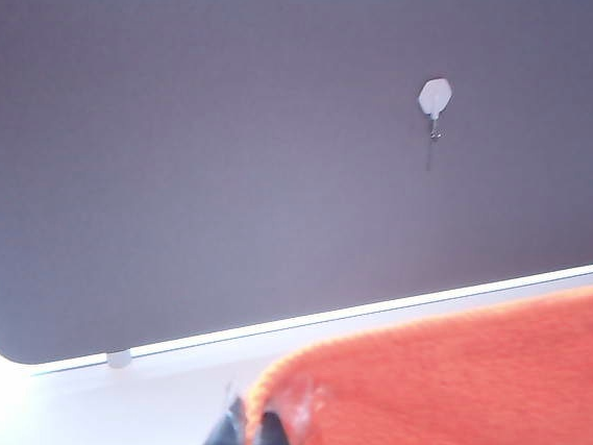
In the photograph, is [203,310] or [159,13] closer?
[159,13]

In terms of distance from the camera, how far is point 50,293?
41.6 cm

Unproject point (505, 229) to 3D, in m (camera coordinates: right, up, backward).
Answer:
(0.234, -0.008, -0.529)

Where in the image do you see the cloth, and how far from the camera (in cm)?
[455,397], 13.9 cm

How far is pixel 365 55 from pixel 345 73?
21 mm

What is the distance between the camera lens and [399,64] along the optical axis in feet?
1.329

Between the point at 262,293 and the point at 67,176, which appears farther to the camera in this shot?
the point at 262,293

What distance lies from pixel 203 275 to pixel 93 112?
17.5 cm

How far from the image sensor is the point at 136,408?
428mm

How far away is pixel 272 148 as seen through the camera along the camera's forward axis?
409 mm

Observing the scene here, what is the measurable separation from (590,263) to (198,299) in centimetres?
48.6

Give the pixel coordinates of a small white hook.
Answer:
(435, 96)

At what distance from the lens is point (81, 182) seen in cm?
37.8

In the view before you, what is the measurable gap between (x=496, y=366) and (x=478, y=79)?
0.355m

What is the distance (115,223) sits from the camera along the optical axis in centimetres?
40.2

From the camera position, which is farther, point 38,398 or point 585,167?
point 585,167

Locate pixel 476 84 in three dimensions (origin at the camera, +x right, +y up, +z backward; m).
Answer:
(0.164, 0.125, -0.434)

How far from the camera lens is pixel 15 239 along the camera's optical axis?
38.5 cm

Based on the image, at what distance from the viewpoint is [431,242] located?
1.667 feet
